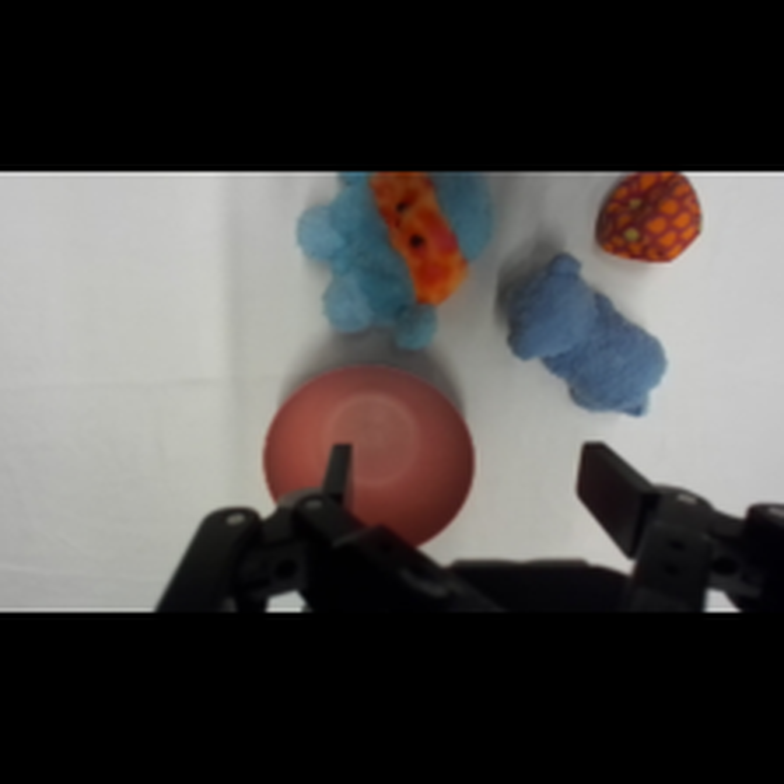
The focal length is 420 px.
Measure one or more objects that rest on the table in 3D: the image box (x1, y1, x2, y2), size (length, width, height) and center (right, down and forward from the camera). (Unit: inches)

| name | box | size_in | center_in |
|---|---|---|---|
| blue plush toy | [298, 172, 490, 350] | [5.3, 4.6, 3.0] | [0.0, -4.0, 12.9] |
| blue plush toy | [508, 256, 668, 416] | [6.2, 3.0, 2.9] | [6.2, -1.5, 13.7] |

